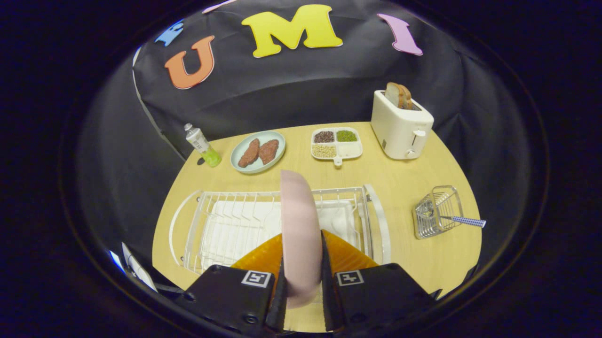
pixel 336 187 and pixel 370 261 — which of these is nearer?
pixel 370 261

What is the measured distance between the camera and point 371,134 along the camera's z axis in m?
0.53

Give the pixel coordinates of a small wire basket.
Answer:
(435,213)

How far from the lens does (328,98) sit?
561 mm

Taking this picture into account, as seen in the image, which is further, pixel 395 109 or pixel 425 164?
pixel 425 164

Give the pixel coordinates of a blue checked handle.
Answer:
(463,220)

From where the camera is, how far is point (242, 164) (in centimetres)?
48.8

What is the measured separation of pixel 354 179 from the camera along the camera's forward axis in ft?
1.31

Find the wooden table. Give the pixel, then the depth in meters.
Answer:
(400,178), 0.374 meters

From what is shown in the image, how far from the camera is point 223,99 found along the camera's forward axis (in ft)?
1.78

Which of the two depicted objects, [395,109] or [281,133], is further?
[281,133]

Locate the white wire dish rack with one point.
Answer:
(235, 225)

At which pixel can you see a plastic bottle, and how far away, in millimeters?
[202,145], 451 millimeters

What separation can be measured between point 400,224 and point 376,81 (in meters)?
0.60

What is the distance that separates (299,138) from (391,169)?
35.5cm

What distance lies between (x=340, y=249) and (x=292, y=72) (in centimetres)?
63.6

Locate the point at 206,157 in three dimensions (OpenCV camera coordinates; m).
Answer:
(-0.381, -0.070, 0.489)

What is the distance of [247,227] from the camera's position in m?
0.33

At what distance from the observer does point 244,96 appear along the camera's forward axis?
54.3 centimetres

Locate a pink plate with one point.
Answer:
(297, 220)

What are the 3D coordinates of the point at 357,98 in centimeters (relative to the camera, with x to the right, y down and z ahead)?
(22.4, -36.6, 54.6)

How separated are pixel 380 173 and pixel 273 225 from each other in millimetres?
326

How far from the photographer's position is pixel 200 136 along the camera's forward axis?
16.86 inches
